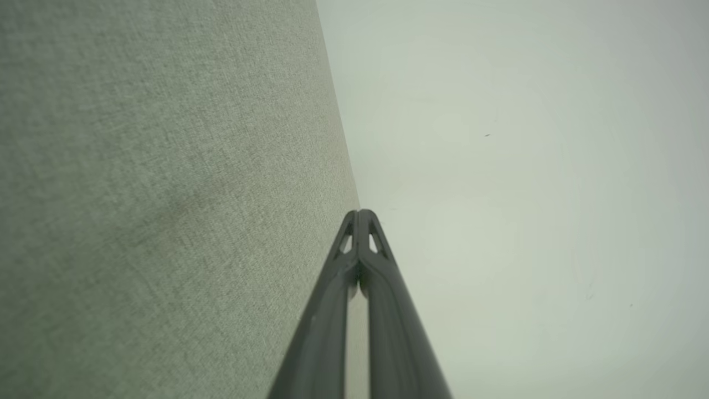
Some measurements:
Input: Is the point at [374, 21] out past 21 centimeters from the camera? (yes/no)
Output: yes
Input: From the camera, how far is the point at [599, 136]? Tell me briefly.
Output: It's roughly 41.7 centimeters from the lens.
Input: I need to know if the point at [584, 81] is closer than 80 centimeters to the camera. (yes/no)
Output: yes
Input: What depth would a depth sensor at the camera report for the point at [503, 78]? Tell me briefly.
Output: About 39.5 centimeters.
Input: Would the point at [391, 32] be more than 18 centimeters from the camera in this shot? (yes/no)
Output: yes
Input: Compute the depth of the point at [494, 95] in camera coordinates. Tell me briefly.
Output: Estimated at 40.3 centimeters.
